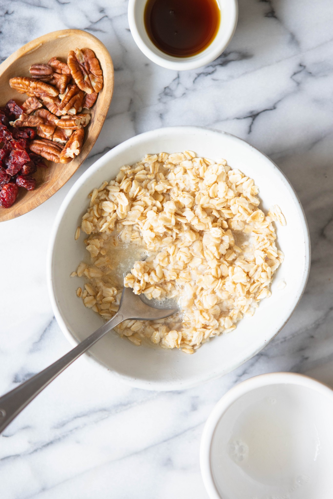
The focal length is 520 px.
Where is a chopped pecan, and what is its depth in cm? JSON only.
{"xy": [32, 87], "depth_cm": 33.9}
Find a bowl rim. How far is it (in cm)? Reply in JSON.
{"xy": [68, 201], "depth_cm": 29.9}
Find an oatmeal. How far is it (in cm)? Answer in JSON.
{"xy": [179, 246], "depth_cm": 31.5}
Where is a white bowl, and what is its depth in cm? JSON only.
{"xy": [221, 346], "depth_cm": 31.7}
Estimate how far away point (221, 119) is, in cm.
34.8
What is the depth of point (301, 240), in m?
0.295
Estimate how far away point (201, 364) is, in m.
0.312
